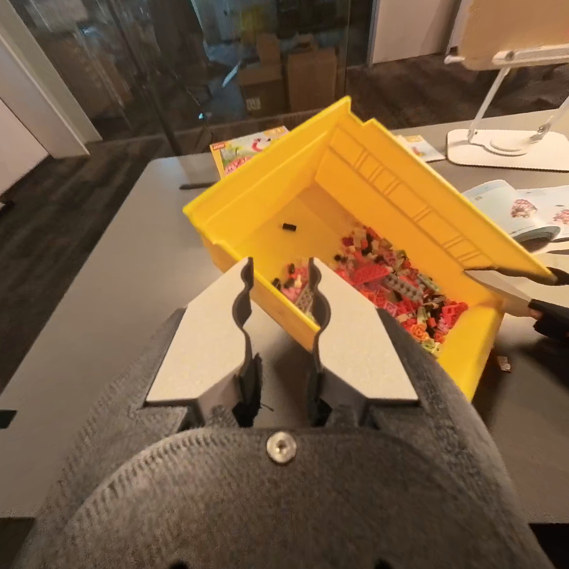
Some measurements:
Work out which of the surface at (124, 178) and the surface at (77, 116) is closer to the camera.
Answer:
the surface at (124, 178)
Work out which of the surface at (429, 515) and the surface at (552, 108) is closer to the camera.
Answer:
the surface at (429, 515)
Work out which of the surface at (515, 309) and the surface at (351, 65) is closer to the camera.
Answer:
the surface at (515, 309)
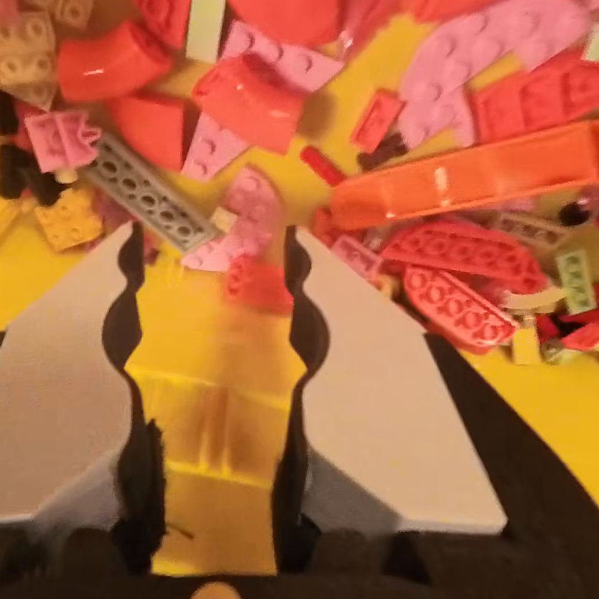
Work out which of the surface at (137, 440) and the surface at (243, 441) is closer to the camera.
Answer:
the surface at (137, 440)
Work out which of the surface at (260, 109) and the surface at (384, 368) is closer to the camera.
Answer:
the surface at (384, 368)
